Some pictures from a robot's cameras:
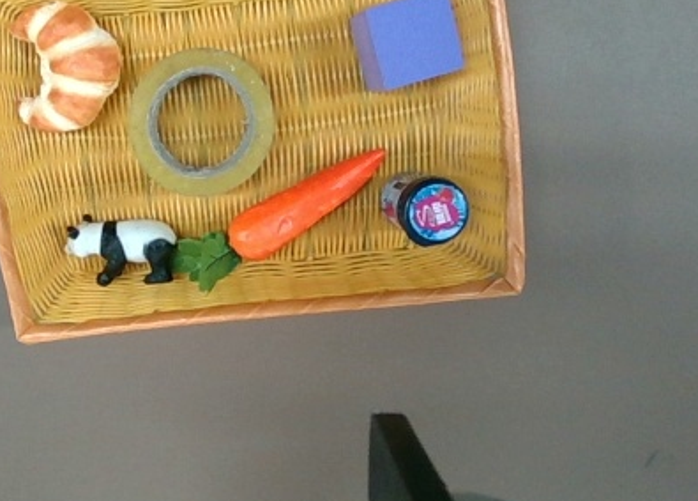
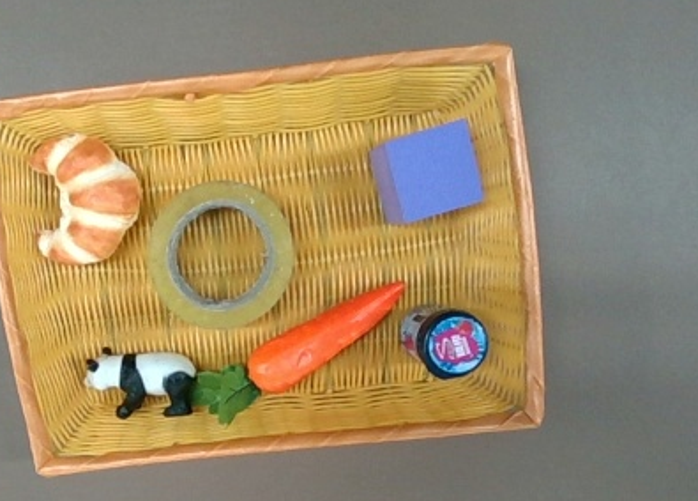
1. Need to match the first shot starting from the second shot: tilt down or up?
Down
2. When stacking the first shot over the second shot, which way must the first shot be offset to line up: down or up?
Down
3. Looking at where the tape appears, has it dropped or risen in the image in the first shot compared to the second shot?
Risen
